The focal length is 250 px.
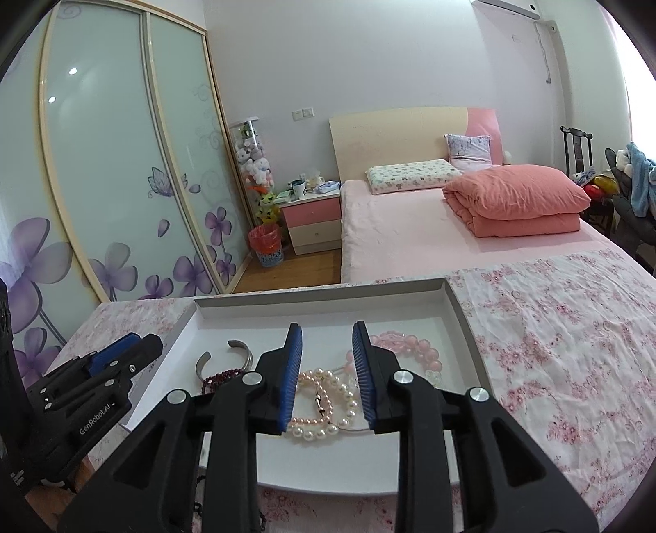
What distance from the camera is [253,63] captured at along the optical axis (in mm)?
1551

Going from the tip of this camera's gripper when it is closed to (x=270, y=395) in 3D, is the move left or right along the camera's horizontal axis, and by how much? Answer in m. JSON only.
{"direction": "left", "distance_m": 0.019}

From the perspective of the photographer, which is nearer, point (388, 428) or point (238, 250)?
point (388, 428)

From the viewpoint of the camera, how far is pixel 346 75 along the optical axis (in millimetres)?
1601

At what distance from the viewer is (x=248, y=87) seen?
1.670m

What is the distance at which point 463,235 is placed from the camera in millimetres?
992

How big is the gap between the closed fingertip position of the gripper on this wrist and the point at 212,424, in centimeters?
8.0

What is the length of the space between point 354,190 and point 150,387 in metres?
1.754

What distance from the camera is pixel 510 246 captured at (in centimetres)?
84.2

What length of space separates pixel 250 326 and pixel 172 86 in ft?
5.816

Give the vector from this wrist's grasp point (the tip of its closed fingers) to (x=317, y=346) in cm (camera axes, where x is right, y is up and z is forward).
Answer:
(-1.2, -4.6, 12.4)

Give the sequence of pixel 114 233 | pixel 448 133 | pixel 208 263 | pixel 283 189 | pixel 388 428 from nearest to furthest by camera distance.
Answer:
pixel 388 428 → pixel 114 233 → pixel 208 263 → pixel 448 133 → pixel 283 189

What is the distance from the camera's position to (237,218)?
2.016 metres

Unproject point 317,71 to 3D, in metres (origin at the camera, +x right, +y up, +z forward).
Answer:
(-0.085, 1.569, 1.597)

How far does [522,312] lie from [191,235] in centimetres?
162.3

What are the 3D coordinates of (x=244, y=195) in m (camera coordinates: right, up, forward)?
(-0.757, 0.642, 2.151)

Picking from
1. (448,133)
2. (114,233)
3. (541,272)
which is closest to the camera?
(541,272)

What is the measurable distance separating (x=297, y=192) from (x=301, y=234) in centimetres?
32.9

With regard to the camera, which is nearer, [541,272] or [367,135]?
[541,272]

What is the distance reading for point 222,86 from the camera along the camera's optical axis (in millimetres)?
1655

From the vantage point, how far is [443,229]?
3.480ft

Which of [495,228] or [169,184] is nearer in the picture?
[495,228]

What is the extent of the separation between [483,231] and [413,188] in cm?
72.9

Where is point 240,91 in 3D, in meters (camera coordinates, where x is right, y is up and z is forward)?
(-0.747, 1.493, 1.687)

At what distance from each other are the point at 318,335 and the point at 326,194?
1.654 m

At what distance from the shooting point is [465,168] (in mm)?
1597

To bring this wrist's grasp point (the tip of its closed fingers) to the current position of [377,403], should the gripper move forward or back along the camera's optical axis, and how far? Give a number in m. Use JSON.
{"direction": "back", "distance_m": 0.062}
